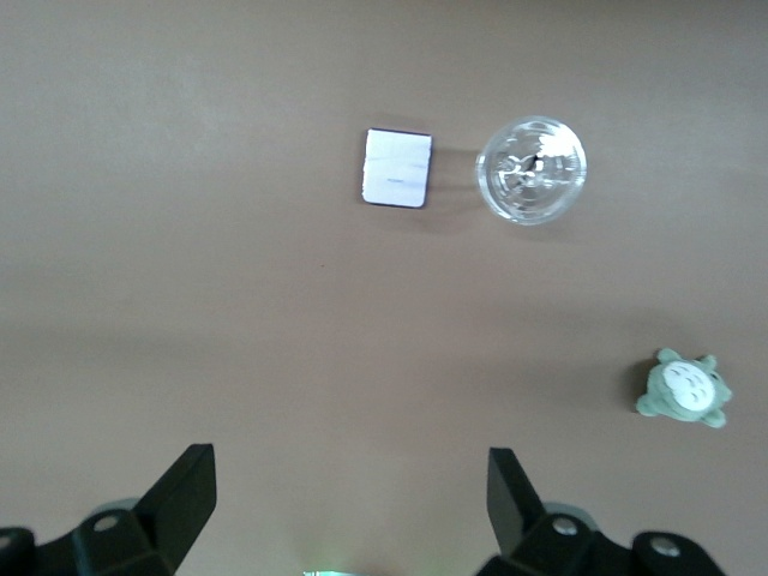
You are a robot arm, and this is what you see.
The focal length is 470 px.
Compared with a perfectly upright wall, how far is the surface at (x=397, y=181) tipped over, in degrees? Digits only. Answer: 88
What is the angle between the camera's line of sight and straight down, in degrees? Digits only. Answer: 12
